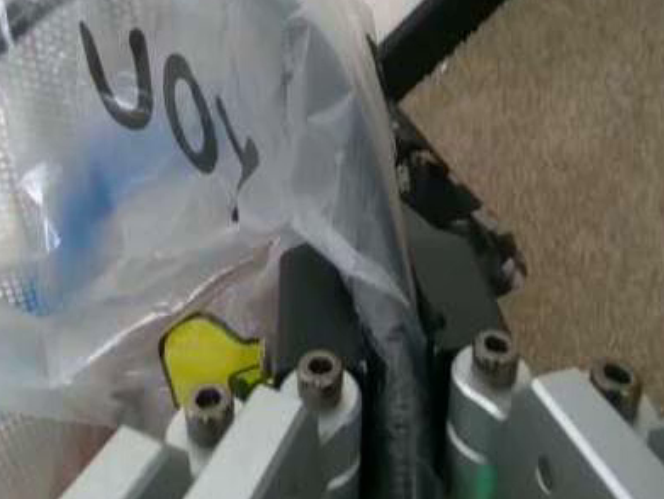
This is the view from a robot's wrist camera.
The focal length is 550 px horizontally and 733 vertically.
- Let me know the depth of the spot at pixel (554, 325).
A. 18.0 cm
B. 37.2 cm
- B. 37.2 cm
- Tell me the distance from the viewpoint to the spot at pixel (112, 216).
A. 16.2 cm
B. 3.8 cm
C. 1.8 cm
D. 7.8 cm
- A. 16.2 cm
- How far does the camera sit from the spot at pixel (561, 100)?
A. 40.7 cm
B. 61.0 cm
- A. 40.7 cm
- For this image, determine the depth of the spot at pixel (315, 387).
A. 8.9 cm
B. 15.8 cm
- A. 8.9 cm
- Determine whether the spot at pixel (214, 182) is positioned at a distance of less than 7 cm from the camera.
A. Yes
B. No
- B. No
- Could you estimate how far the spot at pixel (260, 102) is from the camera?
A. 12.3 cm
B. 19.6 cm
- A. 12.3 cm
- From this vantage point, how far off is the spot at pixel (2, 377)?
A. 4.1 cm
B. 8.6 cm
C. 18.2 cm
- C. 18.2 cm
